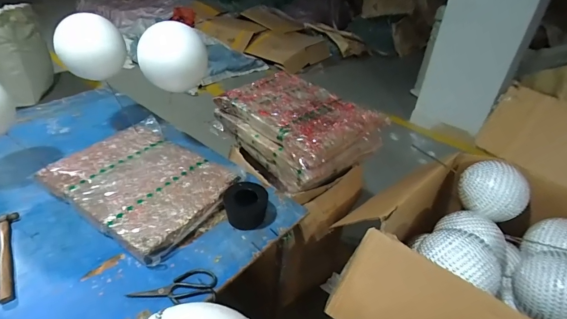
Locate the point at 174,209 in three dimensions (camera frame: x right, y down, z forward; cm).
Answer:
(-28.2, 13.0, 84.8)

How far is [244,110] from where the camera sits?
119.5cm

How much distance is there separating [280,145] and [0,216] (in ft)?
2.603

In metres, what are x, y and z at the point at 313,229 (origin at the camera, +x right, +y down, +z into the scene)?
(0.102, 0.240, 1.141)

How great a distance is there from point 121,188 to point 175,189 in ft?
0.506

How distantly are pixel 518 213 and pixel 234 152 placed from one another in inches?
40.44

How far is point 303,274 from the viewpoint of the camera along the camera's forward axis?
1.542 metres

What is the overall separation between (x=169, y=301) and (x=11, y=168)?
0.754 metres

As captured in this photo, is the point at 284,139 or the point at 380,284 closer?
the point at 380,284

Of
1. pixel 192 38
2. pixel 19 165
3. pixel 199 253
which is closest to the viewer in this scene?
pixel 199 253

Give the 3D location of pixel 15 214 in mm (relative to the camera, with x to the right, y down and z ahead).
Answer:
(-716, 147, 866)

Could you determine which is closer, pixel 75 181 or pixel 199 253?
pixel 199 253

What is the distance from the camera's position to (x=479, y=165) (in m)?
1.122

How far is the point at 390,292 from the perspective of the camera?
844 millimetres

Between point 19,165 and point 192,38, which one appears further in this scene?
point 19,165

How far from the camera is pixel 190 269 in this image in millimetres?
764

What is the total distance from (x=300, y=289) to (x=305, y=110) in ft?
2.508

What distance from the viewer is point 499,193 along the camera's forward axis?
1105 mm

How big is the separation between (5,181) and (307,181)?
93.5 centimetres

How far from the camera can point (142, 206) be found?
0.857 m

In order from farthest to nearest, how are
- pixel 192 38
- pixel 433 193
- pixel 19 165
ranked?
pixel 433 193 > pixel 19 165 > pixel 192 38

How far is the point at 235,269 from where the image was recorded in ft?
2.562

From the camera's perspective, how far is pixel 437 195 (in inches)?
51.24
